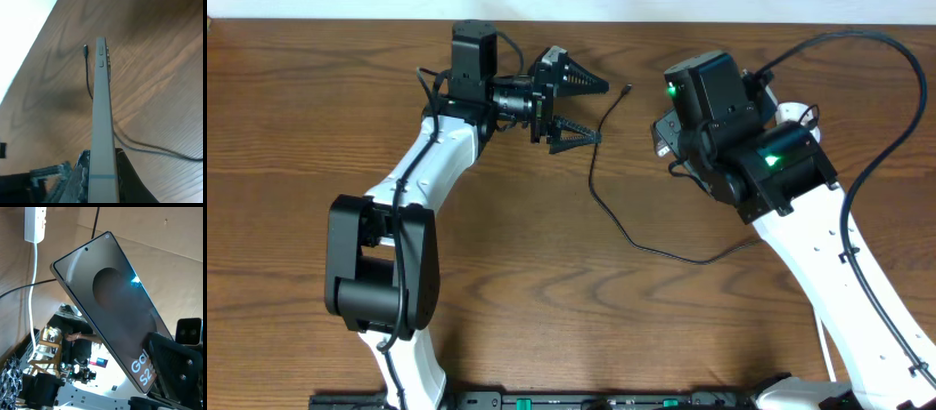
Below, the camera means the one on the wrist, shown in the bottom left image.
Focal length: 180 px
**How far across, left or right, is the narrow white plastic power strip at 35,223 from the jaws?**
I'd say 6.9 in to the left.

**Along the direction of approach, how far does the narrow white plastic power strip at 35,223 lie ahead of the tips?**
That'd be 14.6 in.

